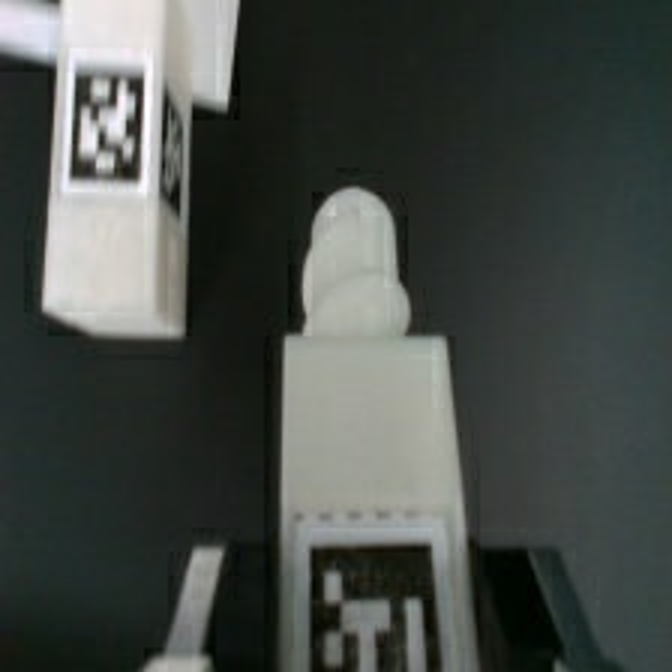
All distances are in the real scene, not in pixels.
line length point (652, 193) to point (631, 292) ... 23 mm
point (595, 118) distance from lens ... 176 mm
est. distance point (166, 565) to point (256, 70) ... 101 mm
